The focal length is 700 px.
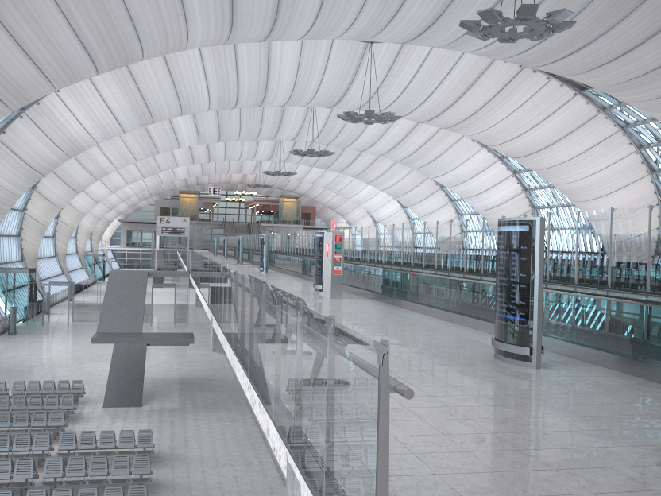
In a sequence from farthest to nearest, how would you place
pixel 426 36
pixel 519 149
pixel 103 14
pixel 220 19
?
pixel 519 149 → pixel 426 36 → pixel 220 19 → pixel 103 14

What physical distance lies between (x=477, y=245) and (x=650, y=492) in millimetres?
12547

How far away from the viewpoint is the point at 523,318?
8.92m

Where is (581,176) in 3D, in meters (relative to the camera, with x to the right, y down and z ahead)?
(19.19, -5.45, 54.26)

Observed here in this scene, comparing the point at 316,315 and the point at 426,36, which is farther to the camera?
the point at 426,36

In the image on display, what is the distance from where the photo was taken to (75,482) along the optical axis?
17286 millimetres

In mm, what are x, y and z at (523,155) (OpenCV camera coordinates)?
(15061, -7240, 55312)

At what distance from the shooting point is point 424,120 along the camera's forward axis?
5458cm

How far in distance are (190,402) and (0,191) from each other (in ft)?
82.1

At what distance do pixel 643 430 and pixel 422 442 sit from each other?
6.55ft

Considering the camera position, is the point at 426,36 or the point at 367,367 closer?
the point at 367,367

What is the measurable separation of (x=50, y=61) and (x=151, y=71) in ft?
49.8

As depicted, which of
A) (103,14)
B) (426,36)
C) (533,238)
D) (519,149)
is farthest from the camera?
(519,149)

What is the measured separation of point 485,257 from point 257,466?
30.3 ft

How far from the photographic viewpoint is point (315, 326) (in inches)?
165

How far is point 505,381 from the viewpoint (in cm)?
790

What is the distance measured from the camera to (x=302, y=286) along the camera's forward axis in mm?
24350

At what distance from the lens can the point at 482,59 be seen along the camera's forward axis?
151 ft

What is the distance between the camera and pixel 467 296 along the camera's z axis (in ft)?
44.4

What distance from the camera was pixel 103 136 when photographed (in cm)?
4767

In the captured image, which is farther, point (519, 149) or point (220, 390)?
point (519, 149)

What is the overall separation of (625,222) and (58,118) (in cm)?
3931

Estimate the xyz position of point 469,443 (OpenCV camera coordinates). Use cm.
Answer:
(104, 147, 531)
